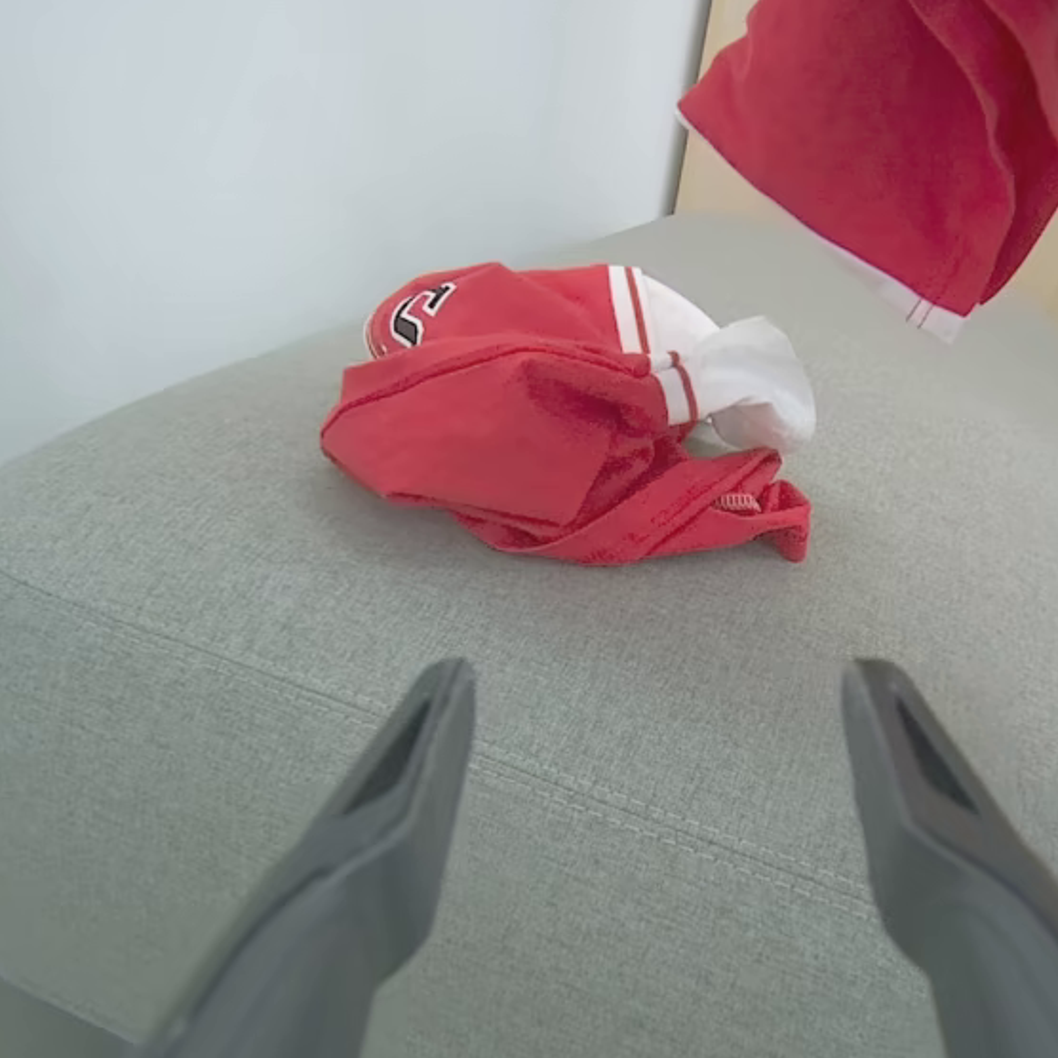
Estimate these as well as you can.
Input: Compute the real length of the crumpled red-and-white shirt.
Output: 19.7cm
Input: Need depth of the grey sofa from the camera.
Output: 30.7cm
